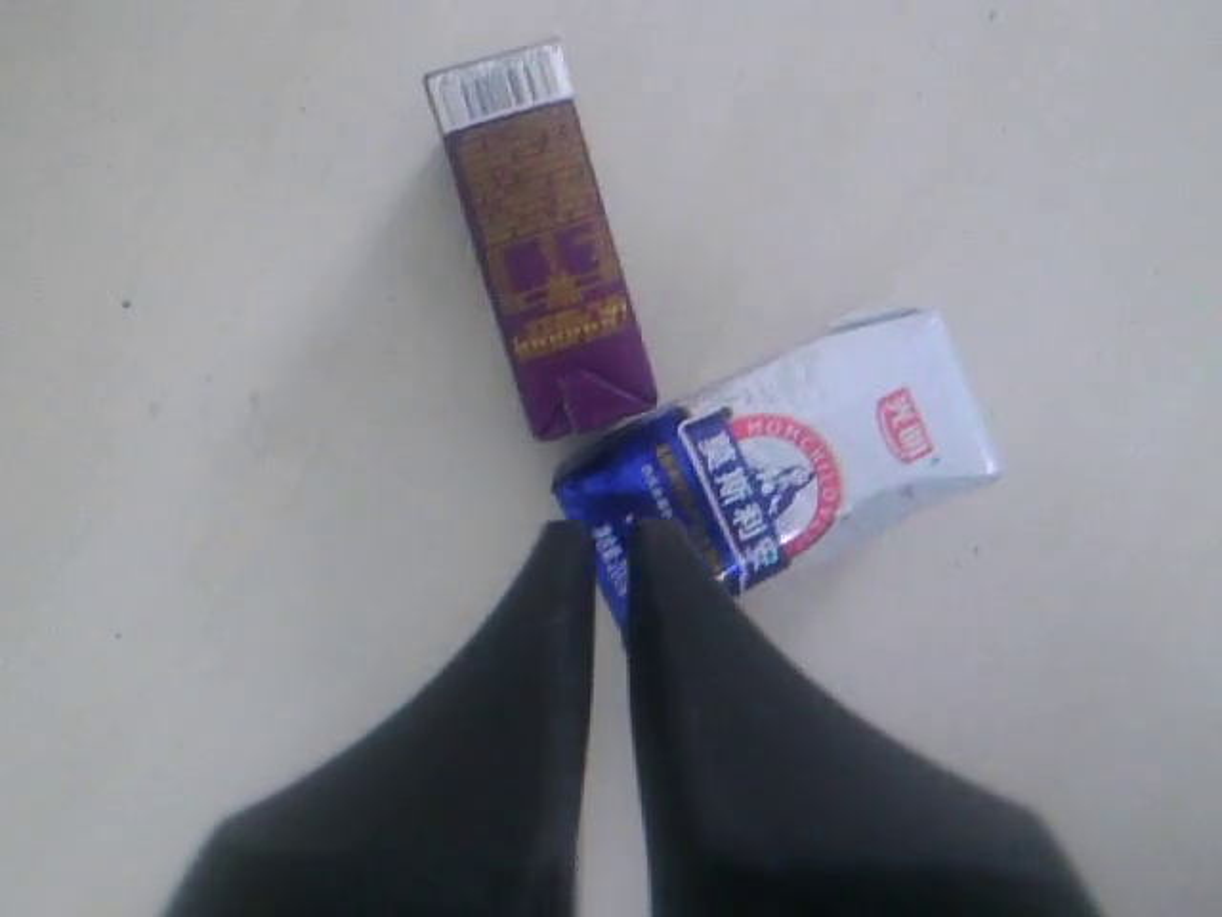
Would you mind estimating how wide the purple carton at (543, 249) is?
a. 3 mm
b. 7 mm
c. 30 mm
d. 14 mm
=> c. 30 mm
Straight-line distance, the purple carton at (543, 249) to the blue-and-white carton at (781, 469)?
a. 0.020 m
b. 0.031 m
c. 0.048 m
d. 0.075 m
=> d. 0.075 m
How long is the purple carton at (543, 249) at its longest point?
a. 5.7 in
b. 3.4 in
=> b. 3.4 in
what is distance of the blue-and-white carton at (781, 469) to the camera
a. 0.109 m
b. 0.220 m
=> b. 0.220 m
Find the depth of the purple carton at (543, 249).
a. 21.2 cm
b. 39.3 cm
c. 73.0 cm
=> a. 21.2 cm
